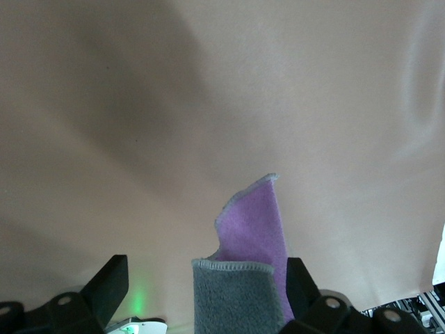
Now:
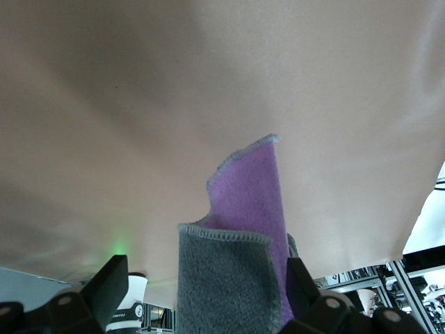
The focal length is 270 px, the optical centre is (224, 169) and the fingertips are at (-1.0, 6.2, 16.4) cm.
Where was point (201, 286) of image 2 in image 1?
[214, 314]
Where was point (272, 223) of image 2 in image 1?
[273, 253]
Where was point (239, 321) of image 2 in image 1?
out of view
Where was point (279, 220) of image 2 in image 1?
[279, 250]
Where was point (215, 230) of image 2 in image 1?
[223, 262]
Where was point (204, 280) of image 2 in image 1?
[217, 308]
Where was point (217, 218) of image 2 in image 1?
[226, 253]
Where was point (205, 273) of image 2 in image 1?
[217, 301]
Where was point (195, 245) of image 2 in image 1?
[207, 277]
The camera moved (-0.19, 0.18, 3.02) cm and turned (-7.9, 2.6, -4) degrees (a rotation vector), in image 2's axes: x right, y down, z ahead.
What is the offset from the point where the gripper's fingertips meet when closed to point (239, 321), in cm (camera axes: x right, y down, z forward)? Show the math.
Same point in image 1: out of view, so can't triangulate
Depth ~ 16.1 cm
Right of the camera = (x - centre x) * depth / focal length = (239 - 224) * 16.1 / 270 = 0.9 cm
Down from the camera = (y - centre y) * depth / focal length = (321 - 169) * 16.1 / 270 = 9.1 cm
Offset = (right, down, depth) - fingertips = (0.9, 9.1, 16.1) - (-1.0, 6.2, 16.4) = (1.9, 2.9, -0.3) cm
Between the fingers? no
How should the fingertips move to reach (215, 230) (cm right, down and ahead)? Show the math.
Same point in image 1: (223, 262)
Lens distortion: small
Without the rotation = (223, 262) rotated by (7.9, -2.6, 4) degrees = (206, 221)
Parallax in x = 206 - 215 = -9 px, too small to triangulate
Depth ~ 18.3 cm
Right of the camera = (x - centre x) * depth / focal length = (215 - 224) * 18.3 / 270 = -0.6 cm
Down from the camera = (y - centre y) * depth / focal length = (230 - 169) * 18.3 / 270 = 4.1 cm
Offset = (right, down, depth) - fingertips = (-0.6, 4.1, 18.3) - (-1.0, 6.2, 16.4) = (0.4, -2.1, 1.9) cm
Between the fingers? no
